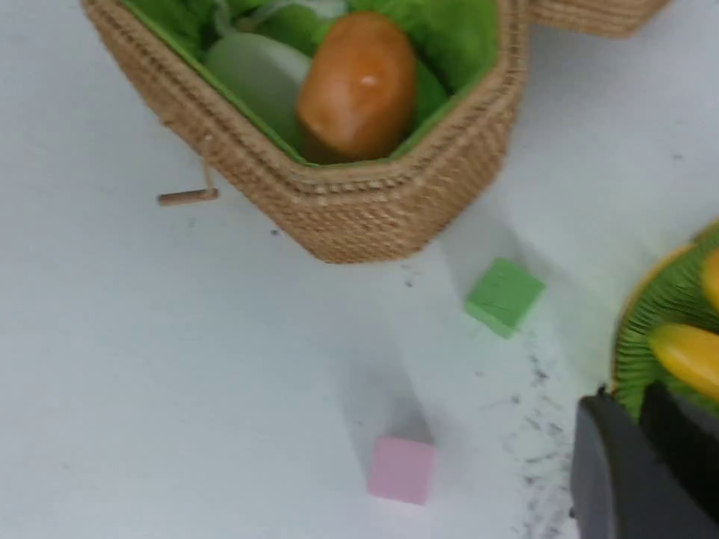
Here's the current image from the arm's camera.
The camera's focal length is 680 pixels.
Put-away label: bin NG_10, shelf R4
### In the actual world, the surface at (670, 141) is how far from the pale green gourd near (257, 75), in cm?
Going straight from the surface at (670, 141) to the pale green gourd near (257, 75) covers 27.8 cm.

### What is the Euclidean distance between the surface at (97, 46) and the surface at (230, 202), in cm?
Going straight from the surface at (97, 46) to the surface at (230, 202) covers 18.4 cm.

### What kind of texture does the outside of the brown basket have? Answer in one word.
Woven

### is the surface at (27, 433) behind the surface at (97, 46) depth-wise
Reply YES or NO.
NO

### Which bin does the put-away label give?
Bin NG_10

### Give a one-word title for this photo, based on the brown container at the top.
Basket

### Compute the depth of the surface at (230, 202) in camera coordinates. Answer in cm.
The z-distance from the camera to the surface at (230, 202) is 49.4 cm.

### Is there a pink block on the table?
Yes, there is.

